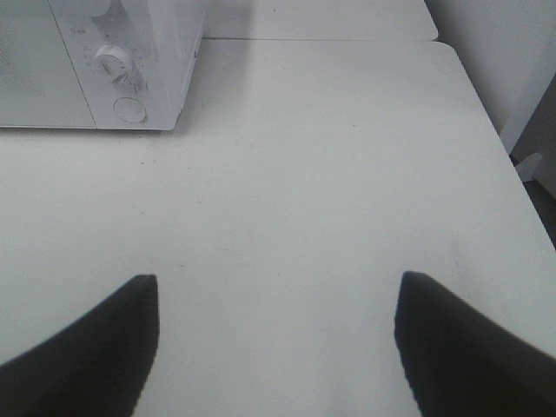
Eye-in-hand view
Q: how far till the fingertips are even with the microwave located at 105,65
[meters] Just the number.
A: 0.359
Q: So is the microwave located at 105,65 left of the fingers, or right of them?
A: left
